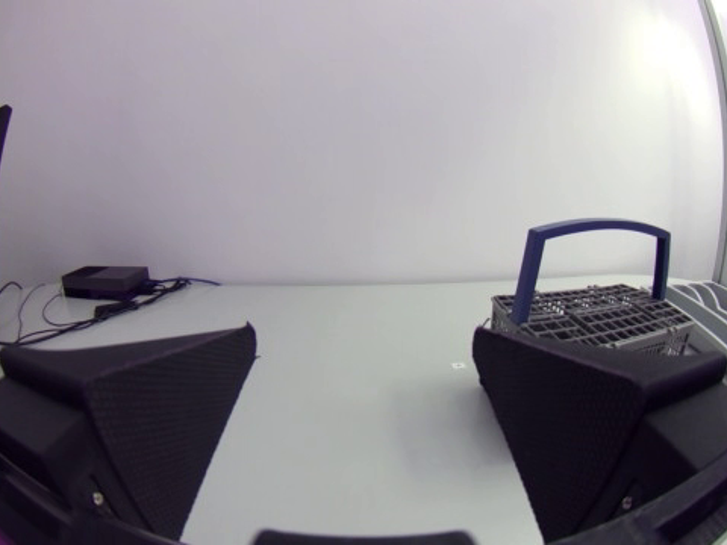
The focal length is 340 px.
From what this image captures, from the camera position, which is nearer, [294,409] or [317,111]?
[294,409]

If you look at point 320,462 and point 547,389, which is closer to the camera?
point 547,389

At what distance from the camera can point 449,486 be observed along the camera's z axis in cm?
25.1

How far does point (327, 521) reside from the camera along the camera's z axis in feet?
0.718

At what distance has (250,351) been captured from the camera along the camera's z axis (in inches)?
3.93

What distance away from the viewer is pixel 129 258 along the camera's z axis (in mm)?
783

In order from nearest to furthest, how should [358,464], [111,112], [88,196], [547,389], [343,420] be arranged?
[547,389] → [358,464] → [343,420] → [111,112] → [88,196]

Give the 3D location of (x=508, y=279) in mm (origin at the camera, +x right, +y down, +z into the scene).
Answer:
(373, 22, 833)

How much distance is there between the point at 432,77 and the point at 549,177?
388 millimetres

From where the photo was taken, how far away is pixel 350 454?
29.7 cm

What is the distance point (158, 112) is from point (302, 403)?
0.761 meters

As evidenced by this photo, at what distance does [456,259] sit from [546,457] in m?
0.777

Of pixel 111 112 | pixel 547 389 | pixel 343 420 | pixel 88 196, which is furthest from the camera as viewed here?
pixel 88 196

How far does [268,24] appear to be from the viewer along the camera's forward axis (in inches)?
24.88

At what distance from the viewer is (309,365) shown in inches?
18.14

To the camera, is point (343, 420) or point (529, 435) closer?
point (529, 435)

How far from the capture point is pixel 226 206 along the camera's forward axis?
0.756 m

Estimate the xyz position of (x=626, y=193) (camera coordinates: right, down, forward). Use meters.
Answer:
(0.780, -0.218, 0.779)

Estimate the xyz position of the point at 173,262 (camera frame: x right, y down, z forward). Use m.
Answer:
(-0.489, -0.018, 0.790)

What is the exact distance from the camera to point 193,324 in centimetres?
57.2

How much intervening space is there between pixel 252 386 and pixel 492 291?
556 mm

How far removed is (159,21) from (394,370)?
97.5 centimetres

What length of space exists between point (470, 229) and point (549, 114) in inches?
14.83
